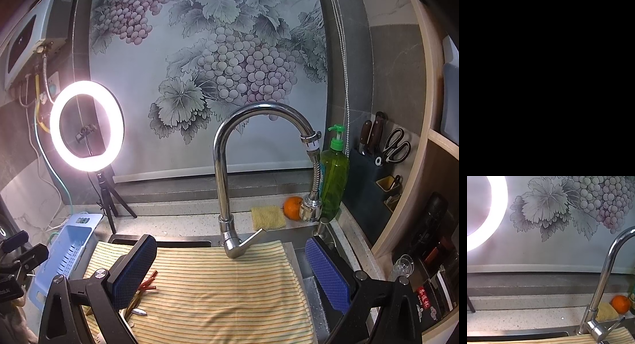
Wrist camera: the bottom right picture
Looking at this photo, what's the depth of the spot at pixel column 479, row 196? Roughly 43.1cm.
How far does the camera sit from the spot at pixel column 469, row 321? Roughly 45.2cm.
How far does the spot at pixel column 479, row 313 sit from the spot at pixel column 633, row 322? Roughly 55.5cm.
From this vantage point, how far off is the spot at pixel column 479, row 313? Roughly 49.0cm.
